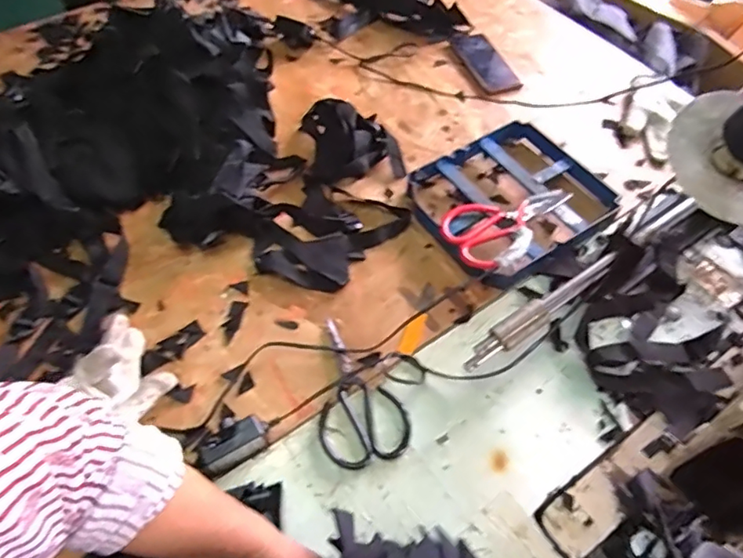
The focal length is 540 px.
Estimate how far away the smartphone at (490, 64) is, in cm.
99.5
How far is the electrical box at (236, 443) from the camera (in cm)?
58.5
